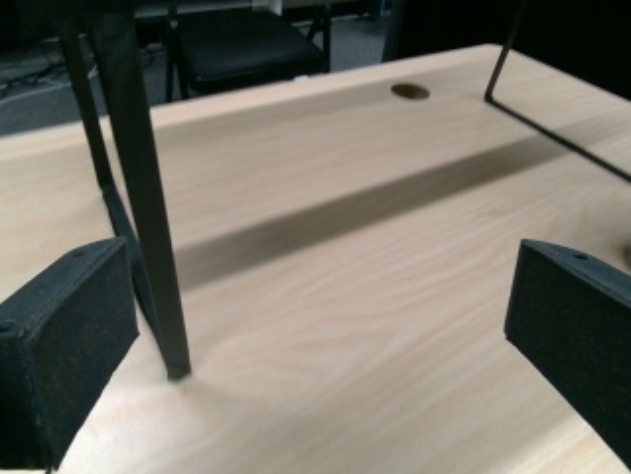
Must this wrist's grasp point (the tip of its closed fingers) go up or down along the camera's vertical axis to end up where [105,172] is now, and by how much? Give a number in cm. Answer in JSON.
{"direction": "up", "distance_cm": 5.8}

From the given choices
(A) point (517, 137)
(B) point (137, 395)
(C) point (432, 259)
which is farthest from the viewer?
(A) point (517, 137)

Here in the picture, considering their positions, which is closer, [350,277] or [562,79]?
[350,277]

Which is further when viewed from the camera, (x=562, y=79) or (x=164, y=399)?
(x=562, y=79)

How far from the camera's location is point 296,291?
275 mm

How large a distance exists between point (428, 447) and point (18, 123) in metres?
1.91

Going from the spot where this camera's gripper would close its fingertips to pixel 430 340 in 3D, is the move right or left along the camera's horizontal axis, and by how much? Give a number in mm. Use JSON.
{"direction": "right", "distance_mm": 67}

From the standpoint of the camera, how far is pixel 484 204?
1.208 feet

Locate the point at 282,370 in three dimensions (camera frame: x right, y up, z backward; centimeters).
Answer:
(-1.8, -7.3, -23.3)

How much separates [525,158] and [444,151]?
0.259 feet

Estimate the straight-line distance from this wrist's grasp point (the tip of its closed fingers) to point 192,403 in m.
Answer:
0.14

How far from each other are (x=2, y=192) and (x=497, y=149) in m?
0.45

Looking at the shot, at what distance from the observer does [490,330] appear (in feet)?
0.89

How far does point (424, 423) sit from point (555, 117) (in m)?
0.43

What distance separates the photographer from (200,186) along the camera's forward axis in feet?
1.13

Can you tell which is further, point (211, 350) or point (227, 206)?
point (227, 206)

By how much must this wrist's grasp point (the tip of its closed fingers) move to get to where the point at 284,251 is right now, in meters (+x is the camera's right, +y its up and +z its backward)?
(-0.023, -0.003, -0.186)

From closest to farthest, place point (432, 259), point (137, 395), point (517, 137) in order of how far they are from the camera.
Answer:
1. point (137, 395)
2. point (432, 259)
3. point (517, 137)

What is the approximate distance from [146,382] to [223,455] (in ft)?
0.18

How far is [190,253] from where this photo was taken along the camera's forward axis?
288 mm

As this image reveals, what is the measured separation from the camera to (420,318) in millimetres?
270

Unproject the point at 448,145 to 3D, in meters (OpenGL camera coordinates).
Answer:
(0.131, 0.091, -0.436)

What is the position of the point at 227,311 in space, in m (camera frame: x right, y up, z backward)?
(-0.054, -0.045, -0.257)

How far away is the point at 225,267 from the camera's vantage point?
28.3cm

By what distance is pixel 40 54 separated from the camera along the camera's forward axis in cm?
203.3

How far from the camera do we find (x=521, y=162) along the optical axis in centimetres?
42.4

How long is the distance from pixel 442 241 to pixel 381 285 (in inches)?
2.76
